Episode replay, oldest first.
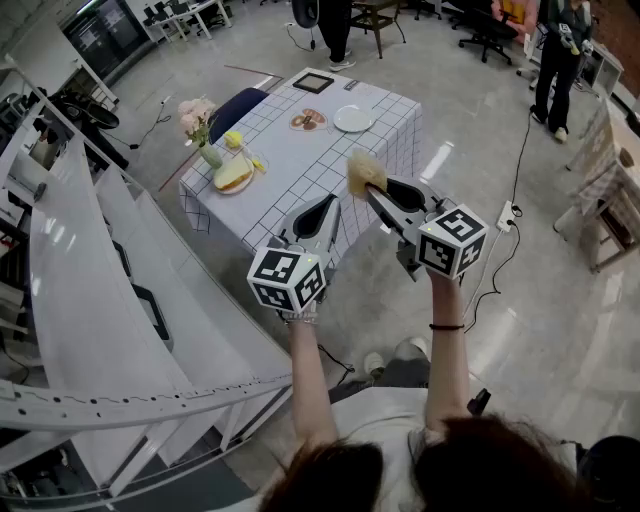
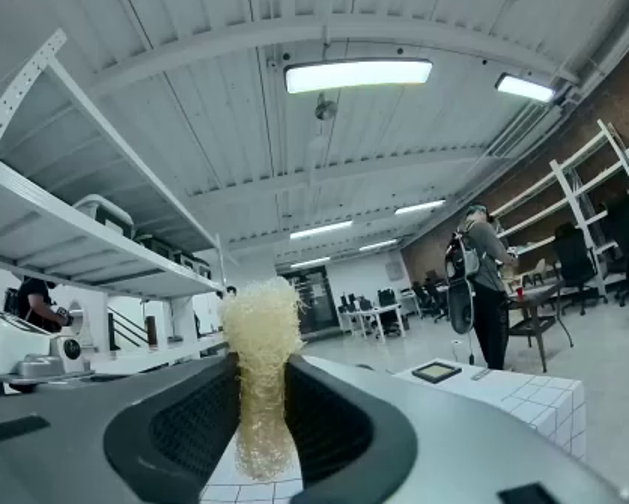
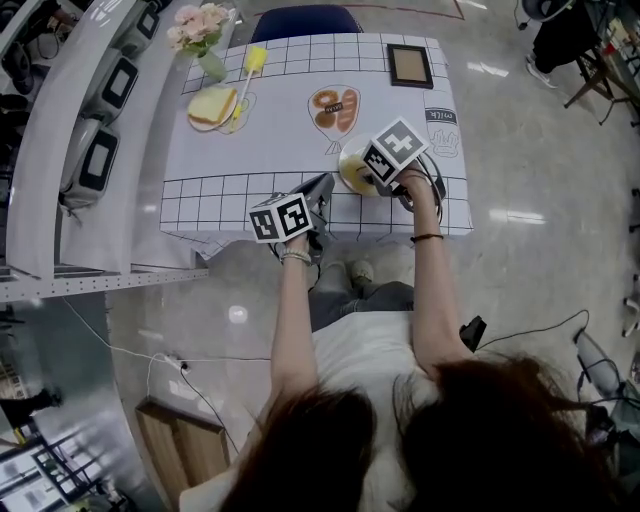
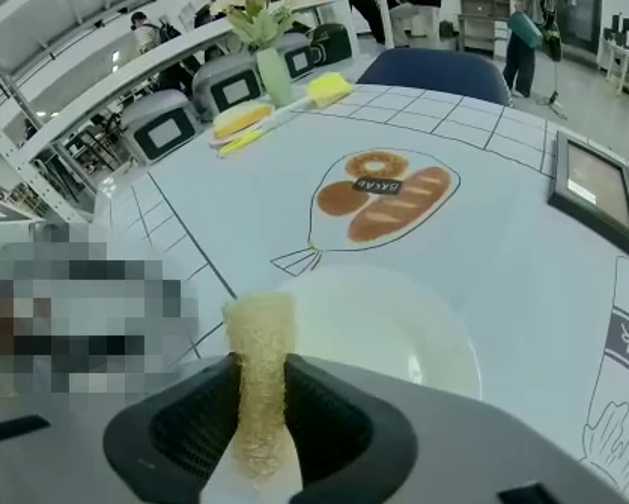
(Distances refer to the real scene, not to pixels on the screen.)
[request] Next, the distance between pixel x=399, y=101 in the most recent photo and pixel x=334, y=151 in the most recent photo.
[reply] 18.1 cm.
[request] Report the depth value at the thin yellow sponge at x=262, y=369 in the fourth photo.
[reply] 9.5 cm.
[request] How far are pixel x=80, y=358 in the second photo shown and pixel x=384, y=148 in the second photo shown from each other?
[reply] 350.8 cm.
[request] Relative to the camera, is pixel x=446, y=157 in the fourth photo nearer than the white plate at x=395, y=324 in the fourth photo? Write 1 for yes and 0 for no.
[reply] 0
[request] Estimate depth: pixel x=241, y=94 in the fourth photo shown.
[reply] 88.1 cm.
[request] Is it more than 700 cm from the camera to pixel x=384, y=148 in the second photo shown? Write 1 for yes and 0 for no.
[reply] 0
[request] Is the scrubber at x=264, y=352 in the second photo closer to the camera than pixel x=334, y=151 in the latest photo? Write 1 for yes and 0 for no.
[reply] 1
